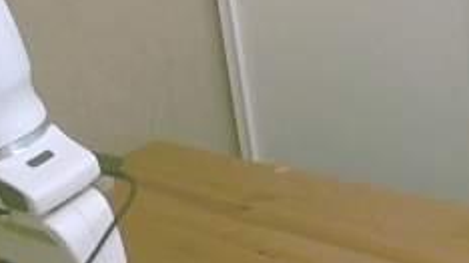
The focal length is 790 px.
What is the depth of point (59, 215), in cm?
58.9
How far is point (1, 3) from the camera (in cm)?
60.0
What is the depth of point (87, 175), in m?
0.605
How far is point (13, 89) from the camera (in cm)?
60.2
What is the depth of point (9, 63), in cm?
59.7
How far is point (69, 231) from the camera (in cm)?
58.7
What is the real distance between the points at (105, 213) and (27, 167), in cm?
6.9
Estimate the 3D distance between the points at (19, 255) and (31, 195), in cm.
11.7
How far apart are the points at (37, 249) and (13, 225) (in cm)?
3.4
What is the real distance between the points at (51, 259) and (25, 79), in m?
0.147
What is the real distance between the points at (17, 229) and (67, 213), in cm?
8.3
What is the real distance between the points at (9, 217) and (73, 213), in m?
0.093
